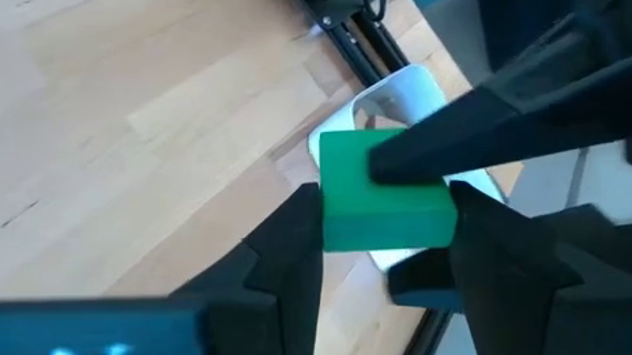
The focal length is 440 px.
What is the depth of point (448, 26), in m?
2.189
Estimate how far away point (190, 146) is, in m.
0.371
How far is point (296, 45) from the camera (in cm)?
48.1
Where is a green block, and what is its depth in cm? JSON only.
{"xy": [379, 216], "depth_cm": 9.6}
